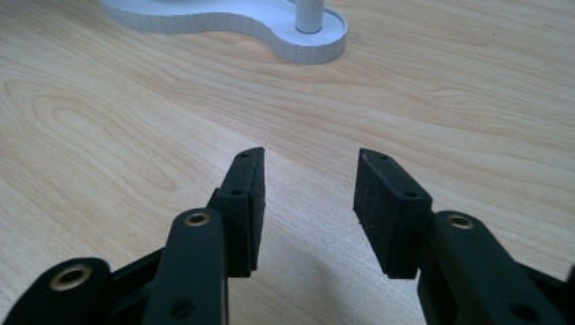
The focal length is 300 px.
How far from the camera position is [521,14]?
0.265m

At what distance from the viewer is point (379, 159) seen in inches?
3.74

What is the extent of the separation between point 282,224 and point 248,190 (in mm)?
67

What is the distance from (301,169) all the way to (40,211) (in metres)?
0.130

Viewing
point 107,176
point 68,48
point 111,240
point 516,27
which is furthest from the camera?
point 516,27

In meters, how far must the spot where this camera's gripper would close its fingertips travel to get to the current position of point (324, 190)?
0.041

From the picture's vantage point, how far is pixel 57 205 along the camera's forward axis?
0.469 ft

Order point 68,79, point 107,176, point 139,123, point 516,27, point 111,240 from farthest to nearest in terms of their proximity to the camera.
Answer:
point 516,27 → point 68,79 → point 139,123 → point 107,176 → point 111,240

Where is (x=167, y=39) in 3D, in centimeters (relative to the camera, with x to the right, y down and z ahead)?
(-9.4, -9.6, 23.0)

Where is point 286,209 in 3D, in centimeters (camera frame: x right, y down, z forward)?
(0.0, 2.3, 14.5)

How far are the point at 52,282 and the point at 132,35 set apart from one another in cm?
23.1

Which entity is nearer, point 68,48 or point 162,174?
point 162,174

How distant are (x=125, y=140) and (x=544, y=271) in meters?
0.219

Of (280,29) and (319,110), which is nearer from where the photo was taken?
(319,110)

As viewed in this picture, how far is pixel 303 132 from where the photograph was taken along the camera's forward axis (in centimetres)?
17.5

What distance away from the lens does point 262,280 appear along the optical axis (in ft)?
0.408

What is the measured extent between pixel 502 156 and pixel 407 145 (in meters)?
0.054

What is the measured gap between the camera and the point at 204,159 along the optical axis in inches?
6.37

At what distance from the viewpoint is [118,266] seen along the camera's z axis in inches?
4.86

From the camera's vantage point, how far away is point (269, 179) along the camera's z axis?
155mm

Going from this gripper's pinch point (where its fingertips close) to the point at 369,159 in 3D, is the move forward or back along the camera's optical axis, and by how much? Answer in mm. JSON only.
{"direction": "back", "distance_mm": 17}

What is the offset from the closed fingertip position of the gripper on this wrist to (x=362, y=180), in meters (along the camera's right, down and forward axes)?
(0.016, 0.000, -0.015)

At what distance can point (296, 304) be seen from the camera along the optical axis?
11.9 centimetres

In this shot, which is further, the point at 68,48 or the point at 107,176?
the point at 68,48

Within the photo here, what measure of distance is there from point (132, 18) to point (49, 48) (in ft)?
0.211

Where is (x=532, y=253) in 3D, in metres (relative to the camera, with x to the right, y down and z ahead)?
(0.112, 0.042, 0.134)

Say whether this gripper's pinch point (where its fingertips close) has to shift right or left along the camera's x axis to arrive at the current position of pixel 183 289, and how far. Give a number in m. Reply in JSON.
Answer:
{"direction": "left", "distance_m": 0.027}
